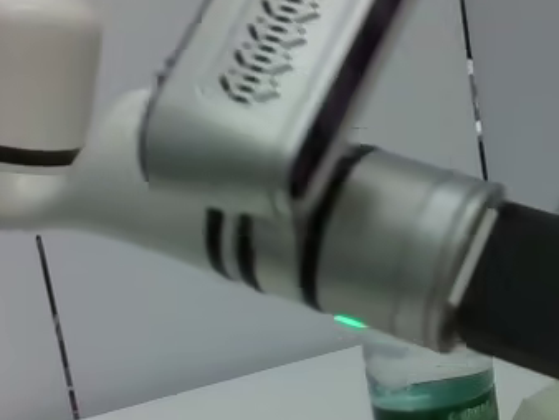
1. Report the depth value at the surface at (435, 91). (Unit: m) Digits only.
0.917
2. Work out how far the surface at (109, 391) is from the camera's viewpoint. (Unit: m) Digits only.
0.860
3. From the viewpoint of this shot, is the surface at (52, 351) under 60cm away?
no
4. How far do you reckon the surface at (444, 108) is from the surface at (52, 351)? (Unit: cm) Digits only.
40.6
